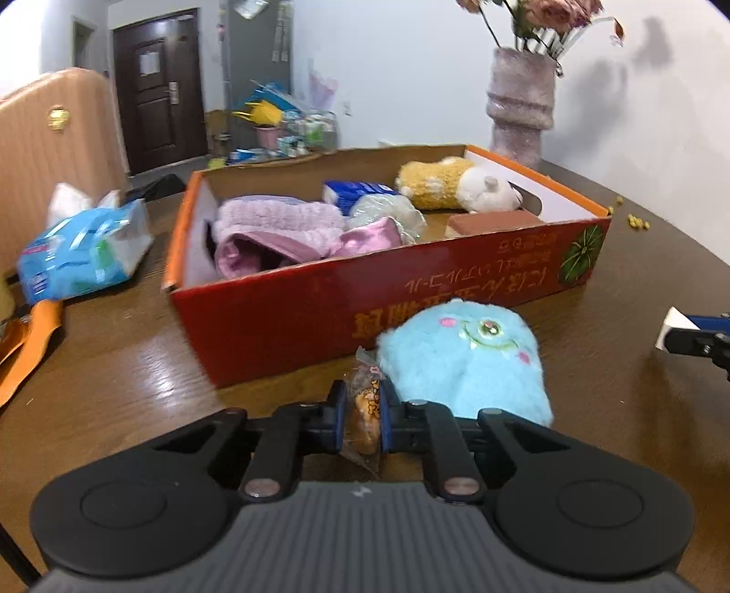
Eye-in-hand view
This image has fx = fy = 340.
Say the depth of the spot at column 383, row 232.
20.4 centimeters.
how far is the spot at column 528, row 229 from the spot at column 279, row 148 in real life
237.0 centimeters.
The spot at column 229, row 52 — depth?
200.4 centimeters.
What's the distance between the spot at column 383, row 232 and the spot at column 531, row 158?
51.3 centimeters.
